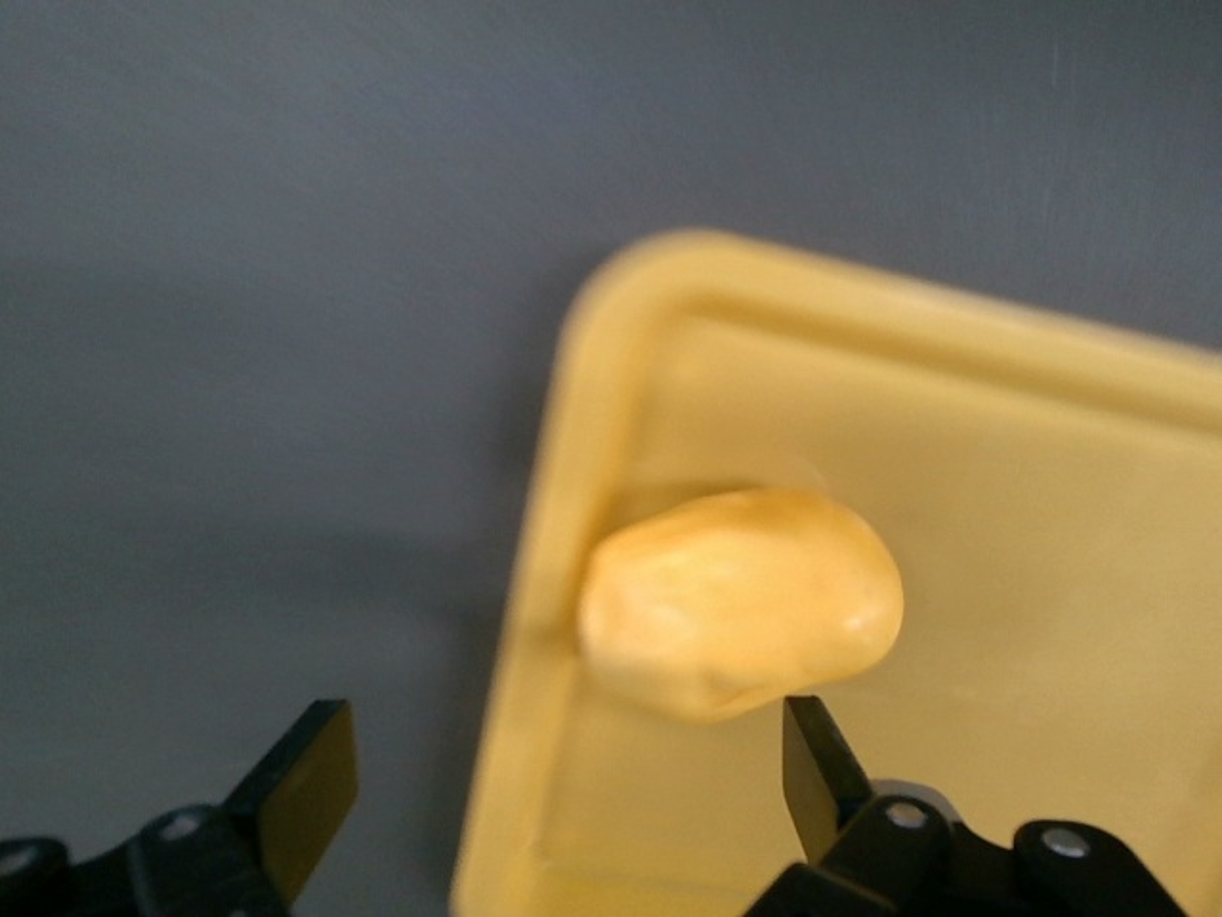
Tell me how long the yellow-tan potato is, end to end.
10.3 centimetres
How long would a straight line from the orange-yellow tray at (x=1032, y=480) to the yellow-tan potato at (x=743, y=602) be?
11.5 centimetres
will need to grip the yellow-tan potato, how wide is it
6.5 centimetres
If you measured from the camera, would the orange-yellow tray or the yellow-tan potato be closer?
the yellow-tan potato
